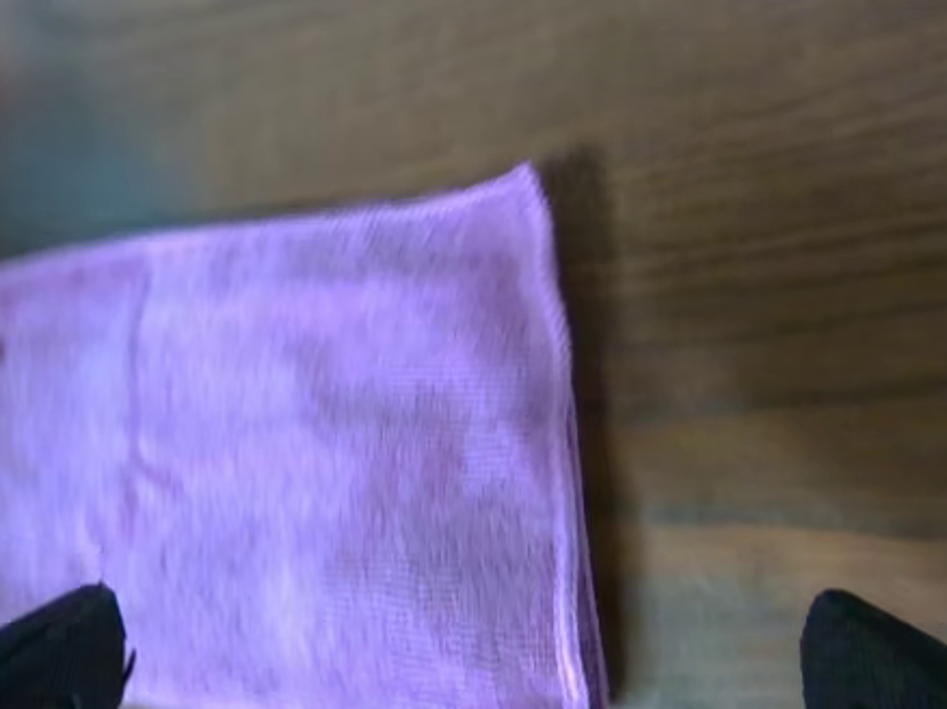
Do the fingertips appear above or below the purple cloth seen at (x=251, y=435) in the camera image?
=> below
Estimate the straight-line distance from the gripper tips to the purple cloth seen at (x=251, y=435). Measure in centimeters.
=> 14.3 cm
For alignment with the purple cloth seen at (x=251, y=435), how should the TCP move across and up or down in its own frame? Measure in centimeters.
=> left: 6.5 cm; down: 3.5 cm
